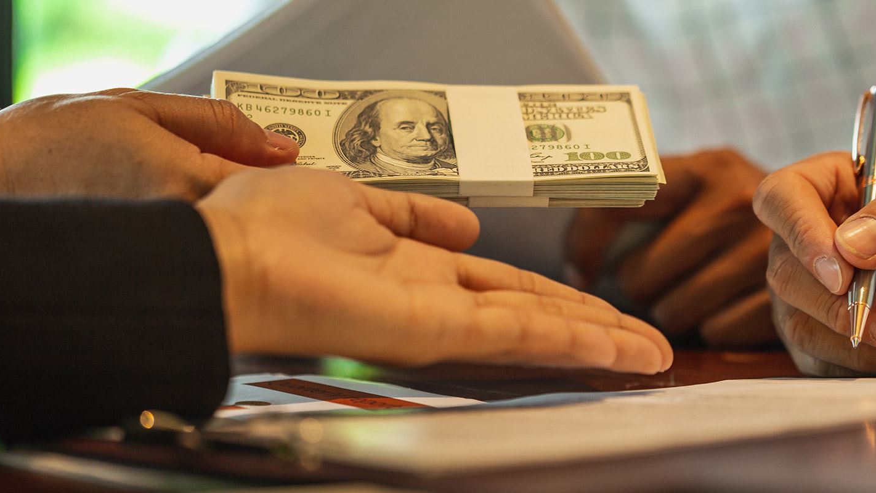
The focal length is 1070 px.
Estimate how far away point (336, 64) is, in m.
0.442
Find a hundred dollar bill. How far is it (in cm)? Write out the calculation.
Location: (463, 137)
Edge pixels: (215, 96), (659, 162)
Apparent size = sqrt((659 - 215)^2 + (162 - 96)^2) = 449 px
Real size: about 15.9 cm
Depth = focal length * real size / apparent size = 1070 * 15.9 / 449 = 37.9 cm
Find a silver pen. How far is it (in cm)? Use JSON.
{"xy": [871, 186], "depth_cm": 35.5}
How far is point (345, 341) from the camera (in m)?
0.252
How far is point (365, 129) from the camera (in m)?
0.378
